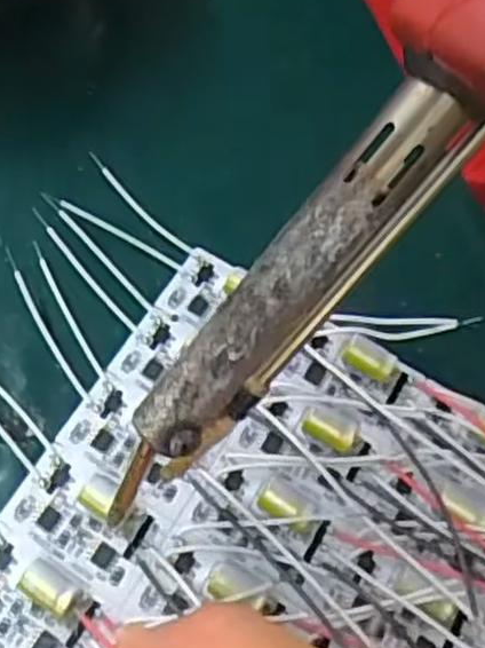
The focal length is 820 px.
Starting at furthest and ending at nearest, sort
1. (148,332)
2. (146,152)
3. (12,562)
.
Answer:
1. (146,152)
2. (148,332)
3. (12,562)

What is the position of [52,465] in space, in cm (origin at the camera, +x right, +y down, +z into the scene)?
(-4.6, 3.4, 19.6)

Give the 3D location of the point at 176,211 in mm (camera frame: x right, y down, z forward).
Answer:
(-19, -32, 234)

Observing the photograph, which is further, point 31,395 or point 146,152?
point 146,152

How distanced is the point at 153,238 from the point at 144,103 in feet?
0.17

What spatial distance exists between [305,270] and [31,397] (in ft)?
0.29

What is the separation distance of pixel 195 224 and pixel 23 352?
0.199 ft

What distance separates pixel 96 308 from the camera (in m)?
0.22

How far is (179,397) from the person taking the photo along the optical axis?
0.16 metres

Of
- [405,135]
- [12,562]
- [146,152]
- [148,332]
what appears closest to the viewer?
[405,135]

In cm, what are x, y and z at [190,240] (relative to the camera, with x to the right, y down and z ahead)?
(-1.5, -2.3, 23.0)

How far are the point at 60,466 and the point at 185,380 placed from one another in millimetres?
55

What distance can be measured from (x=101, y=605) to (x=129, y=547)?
0.01 meters

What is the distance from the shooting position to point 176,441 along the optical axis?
0.16 metres

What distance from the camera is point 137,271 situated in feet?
0.73

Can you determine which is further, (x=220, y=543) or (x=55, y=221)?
(x=55, y=221)

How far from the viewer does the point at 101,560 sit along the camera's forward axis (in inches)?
7.44

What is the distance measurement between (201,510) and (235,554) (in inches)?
0.50

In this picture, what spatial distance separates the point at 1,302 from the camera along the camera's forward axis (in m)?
0.21

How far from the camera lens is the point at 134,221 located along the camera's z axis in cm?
23.0

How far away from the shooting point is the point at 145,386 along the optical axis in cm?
20.8

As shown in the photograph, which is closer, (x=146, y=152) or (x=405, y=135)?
(x=405, y=135)

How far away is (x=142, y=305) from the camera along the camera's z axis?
0.22m
